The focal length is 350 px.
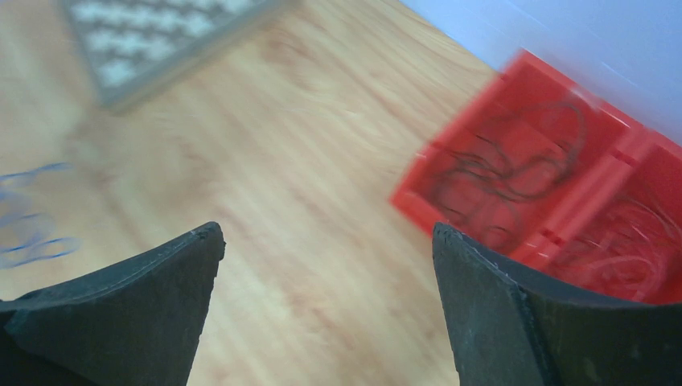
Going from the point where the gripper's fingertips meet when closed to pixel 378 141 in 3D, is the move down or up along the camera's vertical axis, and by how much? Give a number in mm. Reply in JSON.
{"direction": "up", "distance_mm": 74}

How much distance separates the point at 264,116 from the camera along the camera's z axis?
16.72 inches

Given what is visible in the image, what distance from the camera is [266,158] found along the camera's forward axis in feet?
1.338

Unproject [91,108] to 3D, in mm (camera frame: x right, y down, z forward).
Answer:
(-336, -112, 466)

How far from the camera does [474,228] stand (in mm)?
348

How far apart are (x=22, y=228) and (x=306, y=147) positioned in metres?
0.373

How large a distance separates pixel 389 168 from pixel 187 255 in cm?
29.2

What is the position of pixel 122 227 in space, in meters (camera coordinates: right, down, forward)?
(-0.257, 0.044, 0.410)

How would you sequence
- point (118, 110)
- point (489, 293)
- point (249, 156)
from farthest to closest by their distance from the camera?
point (118, 110) → point (249, 156) → point (489, 293)

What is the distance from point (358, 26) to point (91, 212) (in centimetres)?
40.7

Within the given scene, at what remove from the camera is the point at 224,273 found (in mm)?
377

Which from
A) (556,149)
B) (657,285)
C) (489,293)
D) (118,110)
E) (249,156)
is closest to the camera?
(489,293)

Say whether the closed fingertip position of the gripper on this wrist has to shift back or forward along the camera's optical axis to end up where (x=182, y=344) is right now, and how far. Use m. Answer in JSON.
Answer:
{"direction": "back", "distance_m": 0.037}

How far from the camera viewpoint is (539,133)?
1.197ft

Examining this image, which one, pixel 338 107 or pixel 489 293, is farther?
pixel 338 107

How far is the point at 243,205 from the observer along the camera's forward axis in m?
0.396

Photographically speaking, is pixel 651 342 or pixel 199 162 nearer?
pixel 651 342

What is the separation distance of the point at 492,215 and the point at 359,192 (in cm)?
13.9

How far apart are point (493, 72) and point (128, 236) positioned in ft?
1.535

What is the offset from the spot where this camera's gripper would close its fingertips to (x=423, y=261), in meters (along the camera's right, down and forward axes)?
(0.093, 0.054, 0.201)

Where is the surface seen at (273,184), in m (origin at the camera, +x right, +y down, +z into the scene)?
(-0.073, -0.007, 0.398)

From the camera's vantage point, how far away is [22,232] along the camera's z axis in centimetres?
42.8

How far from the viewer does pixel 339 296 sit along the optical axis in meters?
0.353

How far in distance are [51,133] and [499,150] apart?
0.572m

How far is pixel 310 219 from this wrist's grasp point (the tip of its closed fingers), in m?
0.232

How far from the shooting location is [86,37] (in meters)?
0.472

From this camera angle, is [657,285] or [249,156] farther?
[249,156]
